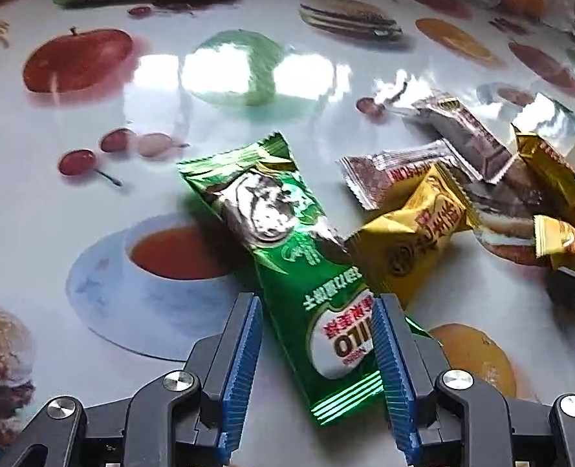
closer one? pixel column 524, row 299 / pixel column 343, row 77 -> pixel column 524, row 299
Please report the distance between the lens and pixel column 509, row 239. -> ~0.190 metres
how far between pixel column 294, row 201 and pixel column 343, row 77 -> ~0.125 metres
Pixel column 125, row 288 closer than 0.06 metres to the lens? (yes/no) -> no
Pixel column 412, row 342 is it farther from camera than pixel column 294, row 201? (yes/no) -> no
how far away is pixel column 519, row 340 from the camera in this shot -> ~0.158 metres
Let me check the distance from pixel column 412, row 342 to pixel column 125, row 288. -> ~0.111 metres
